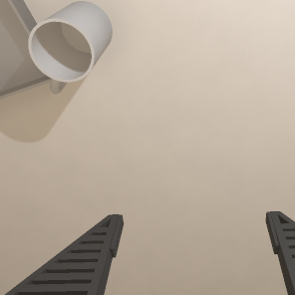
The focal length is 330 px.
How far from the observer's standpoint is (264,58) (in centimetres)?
43.8

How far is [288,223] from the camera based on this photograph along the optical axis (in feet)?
0.47

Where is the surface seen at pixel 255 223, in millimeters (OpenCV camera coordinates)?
(206, 145, 608)

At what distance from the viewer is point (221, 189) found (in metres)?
0.57

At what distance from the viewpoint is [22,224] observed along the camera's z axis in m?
0.66

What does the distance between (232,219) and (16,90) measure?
41.6cm

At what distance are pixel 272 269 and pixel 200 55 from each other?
1.602 feet

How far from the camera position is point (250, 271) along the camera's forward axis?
2.246 ft

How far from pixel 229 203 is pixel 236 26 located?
0.31 metres

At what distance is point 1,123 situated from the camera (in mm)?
540

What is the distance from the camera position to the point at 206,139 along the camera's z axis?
1.703ft

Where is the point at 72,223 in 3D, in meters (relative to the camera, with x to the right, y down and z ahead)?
(-0.135, 0.142, 0.647)

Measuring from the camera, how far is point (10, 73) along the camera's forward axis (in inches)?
19.28
